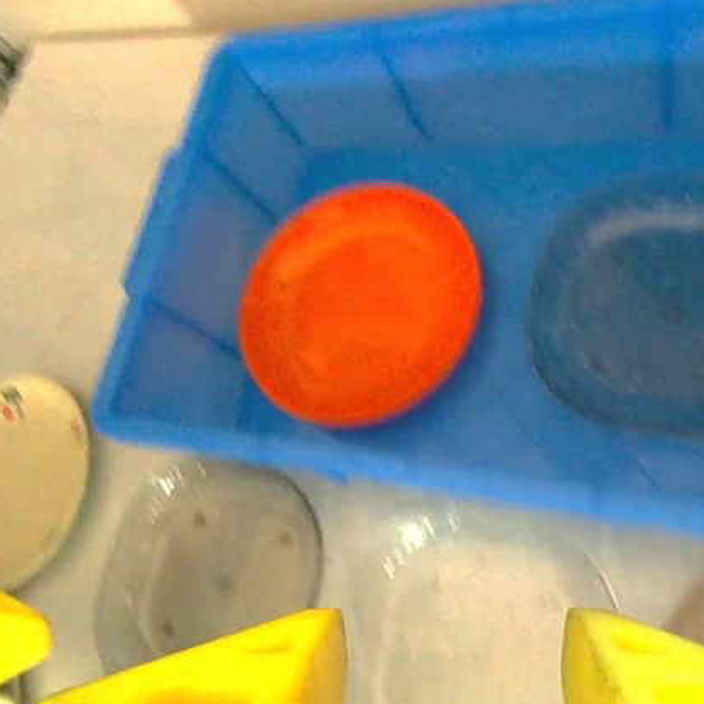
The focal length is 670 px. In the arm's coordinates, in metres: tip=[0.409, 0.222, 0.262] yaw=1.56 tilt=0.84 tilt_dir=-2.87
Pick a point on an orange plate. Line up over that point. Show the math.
Orange plate: at (365, 287)
Spot straight below the gripper: (603, 636)
Offset right in the image: about -0.127 m
Offset up in the image: about 0.199 m
Image right, in the arm's axes = (cos(yaw), sin(yaw)) = (cos(1.56), sin(1.56)) = (0.011, 1.000)
Image up, in the arm's axes = (-sin(yaw), cos(yaw)) = (-1.000, 0.011)
Move = offset right * image right + offset up * image up = -0.127 * (0.011, 1.000) + 0.199 * (-1.000, 0.011) = (-0.200, -0.125) m
Target = tip + move = (0.409, 0.222) + (-0.200, -0.125) = (0.209, 0.097) m
Distance to move = sqrt((-0.200)^2 + (-0.125)^2) = 0.236 m
Already lined up (within 0.02 m)? 0.236 >= 0.02, so no
